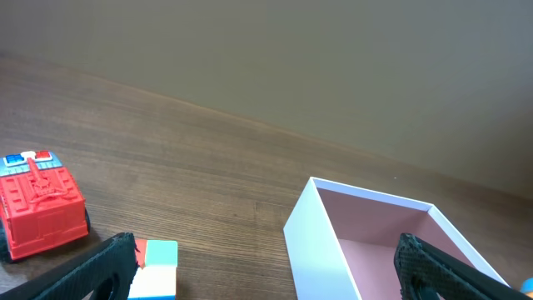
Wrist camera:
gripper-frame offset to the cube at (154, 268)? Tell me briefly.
8.6 cm left, 10.0 cm down and 7.4 cm forward, gripper frame.
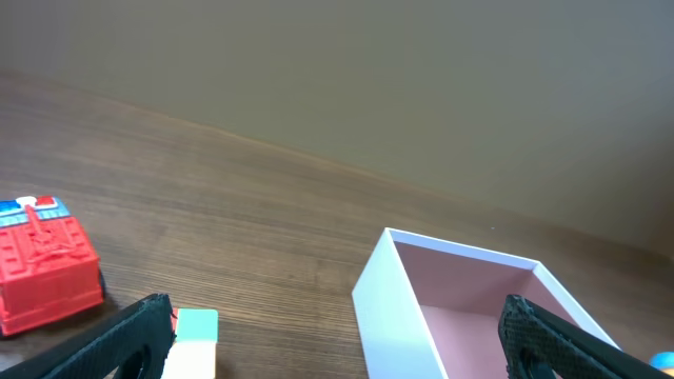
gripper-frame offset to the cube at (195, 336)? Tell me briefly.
8.8 cm left, 10.3 cm down and 7.9 cm forward, gripper frame.
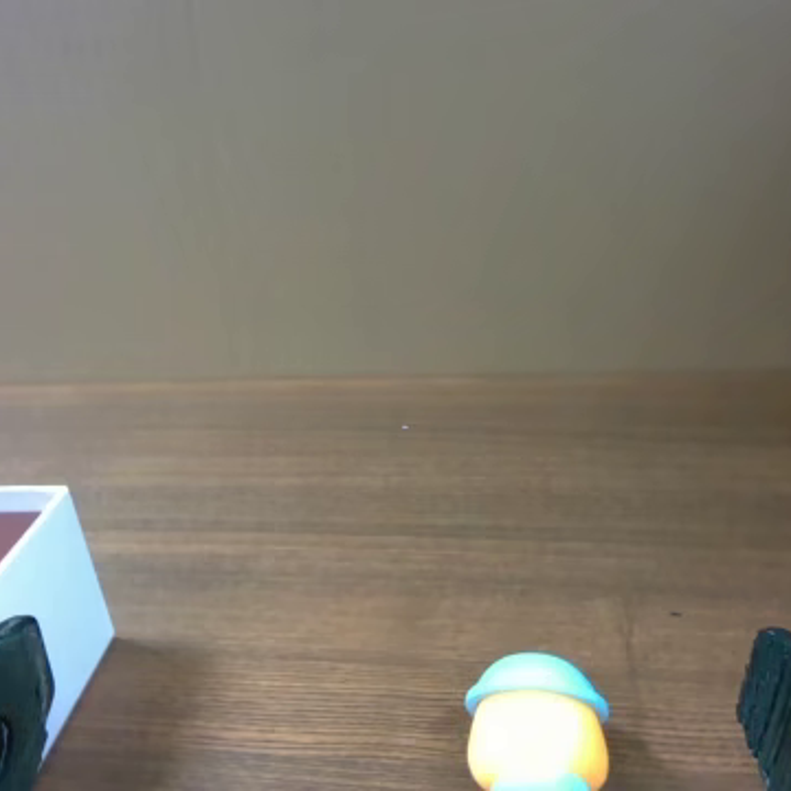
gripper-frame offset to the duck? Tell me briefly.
4.6 cm right, 14.5 cm down and 11.4 cm forward, gripper frame.
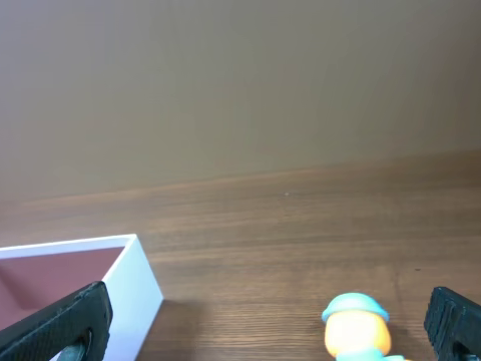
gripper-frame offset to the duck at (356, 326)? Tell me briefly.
6.3 cm right, 13.9 cm down and 11.2 cm forward, gripper frame.
